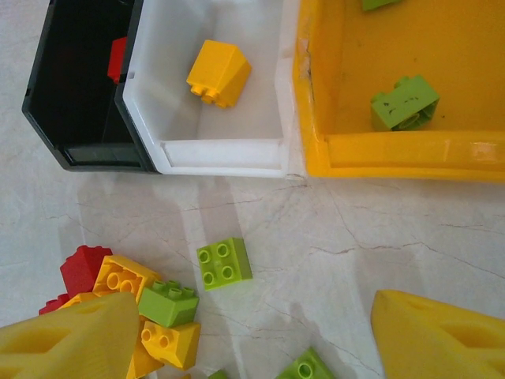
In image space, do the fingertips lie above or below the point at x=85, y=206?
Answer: Below
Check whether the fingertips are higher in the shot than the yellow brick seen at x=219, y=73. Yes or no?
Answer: No
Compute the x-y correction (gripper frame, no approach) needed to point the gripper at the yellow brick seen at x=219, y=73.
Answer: Left: 1 inch, up: 2 inches
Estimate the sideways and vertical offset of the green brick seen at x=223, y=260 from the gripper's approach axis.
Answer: Left: 1 inch / down: 3 inches
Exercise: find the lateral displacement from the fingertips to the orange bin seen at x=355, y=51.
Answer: Right: 3 inches
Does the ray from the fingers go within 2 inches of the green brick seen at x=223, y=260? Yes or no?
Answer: No
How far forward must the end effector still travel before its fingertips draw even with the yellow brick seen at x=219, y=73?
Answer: 7 inches
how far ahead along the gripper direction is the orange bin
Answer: 7 inches
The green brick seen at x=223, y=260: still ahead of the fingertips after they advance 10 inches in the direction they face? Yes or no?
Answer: No
